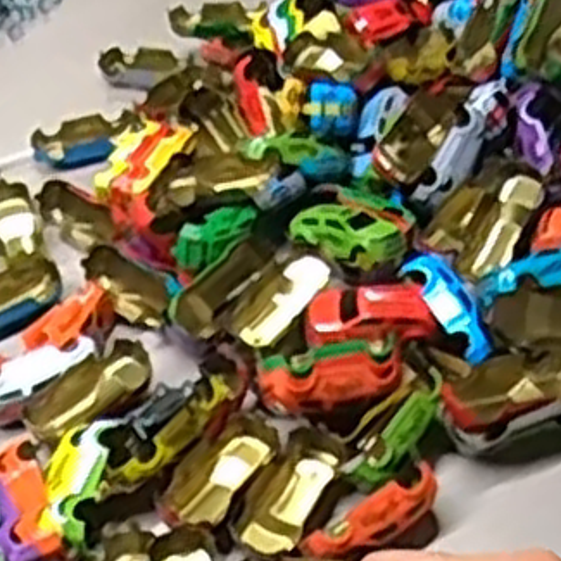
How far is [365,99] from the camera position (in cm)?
66.2

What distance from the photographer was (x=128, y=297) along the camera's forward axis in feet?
1.986

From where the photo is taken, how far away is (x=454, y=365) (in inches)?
21.28

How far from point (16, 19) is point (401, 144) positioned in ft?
1.110

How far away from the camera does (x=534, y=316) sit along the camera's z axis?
1.752 feet

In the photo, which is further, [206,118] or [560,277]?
[206,118]

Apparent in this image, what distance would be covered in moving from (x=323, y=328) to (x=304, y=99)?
15.5 cm

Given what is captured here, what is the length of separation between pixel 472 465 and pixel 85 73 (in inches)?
16.21

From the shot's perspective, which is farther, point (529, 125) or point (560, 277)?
point (529, 125)

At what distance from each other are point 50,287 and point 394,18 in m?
0.271

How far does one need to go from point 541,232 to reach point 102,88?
0.333 meters

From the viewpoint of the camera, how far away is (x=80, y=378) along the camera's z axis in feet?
1.818

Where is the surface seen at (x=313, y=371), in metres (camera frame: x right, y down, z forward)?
(0.014, 0.040, 0.504)

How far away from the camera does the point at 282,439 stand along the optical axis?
0.515m

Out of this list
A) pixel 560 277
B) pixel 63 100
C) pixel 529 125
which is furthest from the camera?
pixel 63 100

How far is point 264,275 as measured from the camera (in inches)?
22.80

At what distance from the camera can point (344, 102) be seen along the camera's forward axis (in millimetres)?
640

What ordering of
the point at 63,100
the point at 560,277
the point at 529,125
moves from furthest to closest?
the point at 63,100, the point at 529,125, the point at 560,277

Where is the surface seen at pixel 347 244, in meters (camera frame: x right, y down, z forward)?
(0.034, -0.018, 0.581)

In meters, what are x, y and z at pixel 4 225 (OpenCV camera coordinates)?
(-0.159, -0.032, 0.662)

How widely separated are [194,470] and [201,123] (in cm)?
24.9

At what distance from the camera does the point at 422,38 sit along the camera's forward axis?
712mm

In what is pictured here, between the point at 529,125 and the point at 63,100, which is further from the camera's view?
the point at 63,100
